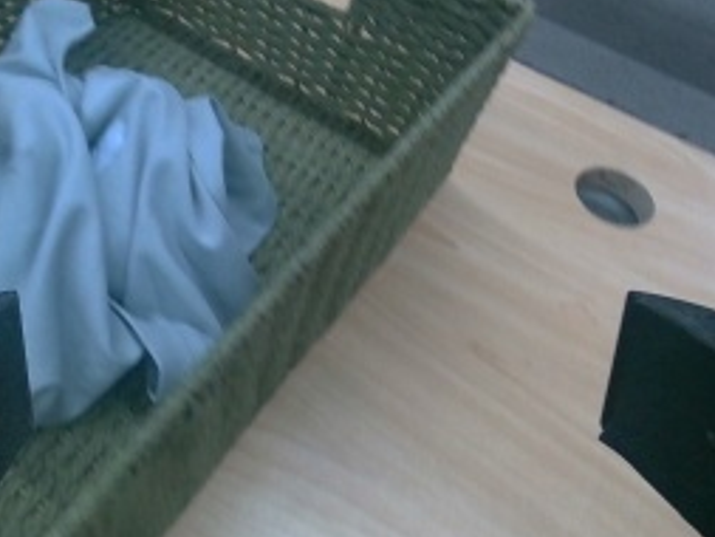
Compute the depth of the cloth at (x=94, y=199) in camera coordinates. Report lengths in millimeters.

I'd say 232 millimeters.

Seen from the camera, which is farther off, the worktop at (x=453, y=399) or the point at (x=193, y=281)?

That would be the worktop at (x=453, y=399).

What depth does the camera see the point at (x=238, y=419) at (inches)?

I'd estimate 9.8 inches.

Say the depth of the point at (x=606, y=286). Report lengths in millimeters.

It's about 371 millimeters away.

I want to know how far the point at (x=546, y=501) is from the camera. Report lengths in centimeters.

It's about 29.0 centimeters away.

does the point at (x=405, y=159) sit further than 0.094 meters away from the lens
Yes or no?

yes

